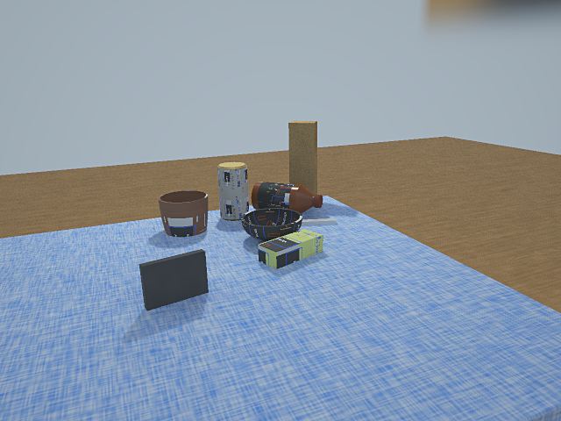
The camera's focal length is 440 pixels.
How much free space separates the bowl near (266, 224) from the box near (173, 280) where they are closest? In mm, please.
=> 178 mm
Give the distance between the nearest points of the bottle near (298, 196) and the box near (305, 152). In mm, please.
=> 26 mm
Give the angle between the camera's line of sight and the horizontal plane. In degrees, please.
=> 17°
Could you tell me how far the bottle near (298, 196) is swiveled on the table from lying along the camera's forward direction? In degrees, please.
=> 66°
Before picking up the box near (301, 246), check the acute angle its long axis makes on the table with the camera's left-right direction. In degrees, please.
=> 42°
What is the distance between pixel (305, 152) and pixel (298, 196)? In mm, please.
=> 126 mm
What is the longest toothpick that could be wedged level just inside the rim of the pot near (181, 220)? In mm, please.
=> 94 mm
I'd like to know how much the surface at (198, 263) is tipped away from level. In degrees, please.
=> 90°
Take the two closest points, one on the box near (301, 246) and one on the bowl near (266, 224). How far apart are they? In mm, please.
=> 11 mm
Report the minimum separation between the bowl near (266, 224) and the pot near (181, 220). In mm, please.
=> 84 mm
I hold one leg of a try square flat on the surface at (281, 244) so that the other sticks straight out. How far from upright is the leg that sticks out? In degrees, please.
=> 1°
